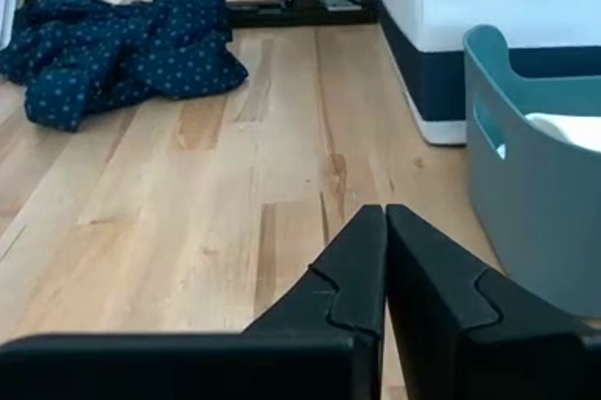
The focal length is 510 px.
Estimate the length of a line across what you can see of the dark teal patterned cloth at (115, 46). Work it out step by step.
True span ~ 25.6 cm
Endpoints: (5, 75), (228, 18)
Span in pixels = sqrt((228 - 5)**2 + (75 - 18)**2) = 230 px
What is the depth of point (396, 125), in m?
0.47
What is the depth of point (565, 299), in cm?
27.1
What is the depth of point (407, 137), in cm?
45.5
